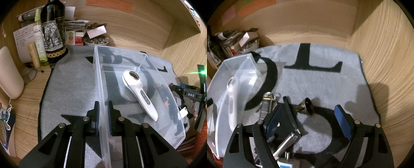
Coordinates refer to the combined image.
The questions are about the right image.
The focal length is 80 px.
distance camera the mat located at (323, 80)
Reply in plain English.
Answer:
The camera sees the mat located at (323, 80) at a depth of 198 millimeters.
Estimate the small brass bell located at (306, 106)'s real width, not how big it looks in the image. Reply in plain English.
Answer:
Edge to edge, the small brass bell located at (306, 106) spans 30 millimeters.
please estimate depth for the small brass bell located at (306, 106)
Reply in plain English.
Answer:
The distance between the lens and the small brass bell located at (306, 106) is 140 millimeters.
